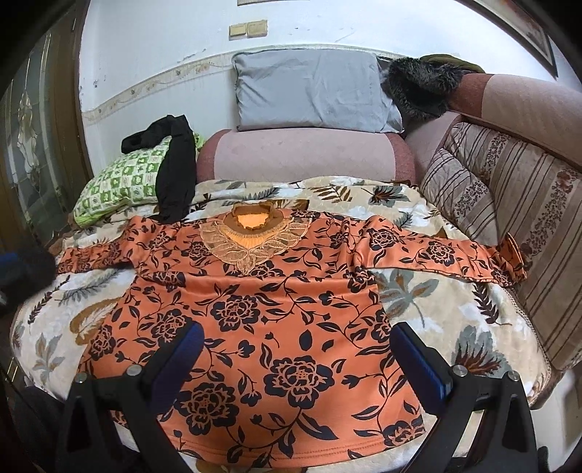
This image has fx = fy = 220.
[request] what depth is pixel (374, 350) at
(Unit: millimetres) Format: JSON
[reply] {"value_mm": 262}
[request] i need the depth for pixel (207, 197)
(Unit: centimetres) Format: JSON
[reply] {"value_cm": 63.4}
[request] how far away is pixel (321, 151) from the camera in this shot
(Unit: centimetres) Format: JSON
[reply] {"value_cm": 68.4}
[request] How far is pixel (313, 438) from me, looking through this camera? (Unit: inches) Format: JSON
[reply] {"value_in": 7.0}
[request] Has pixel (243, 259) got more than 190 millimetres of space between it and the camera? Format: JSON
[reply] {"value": true}
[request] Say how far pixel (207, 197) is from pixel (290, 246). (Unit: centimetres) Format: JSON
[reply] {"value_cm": 35.2}
